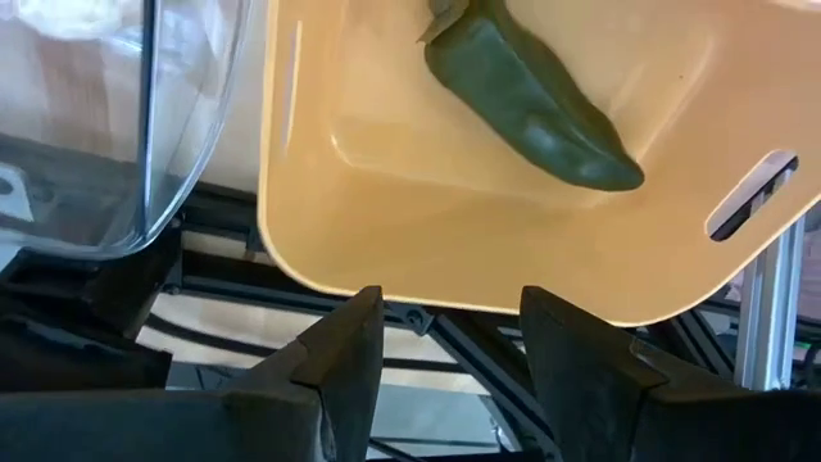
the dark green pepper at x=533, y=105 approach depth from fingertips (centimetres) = 8.4
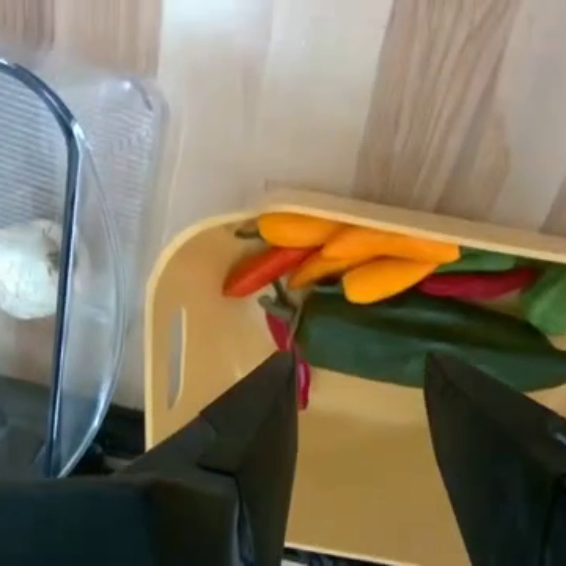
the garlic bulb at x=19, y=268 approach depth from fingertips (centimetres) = 10.5
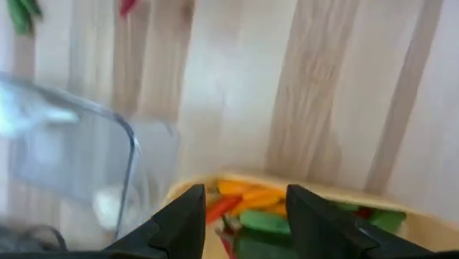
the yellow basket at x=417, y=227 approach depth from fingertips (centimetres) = 7.9
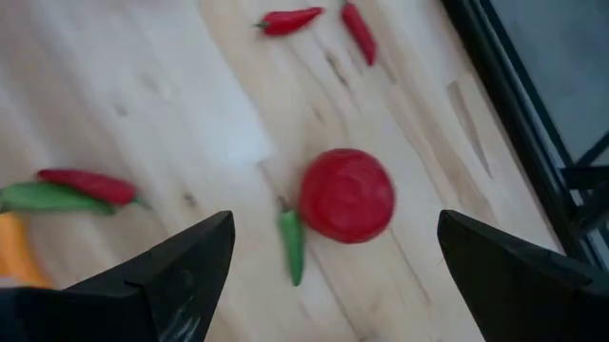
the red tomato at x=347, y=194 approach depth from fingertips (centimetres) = 8.3
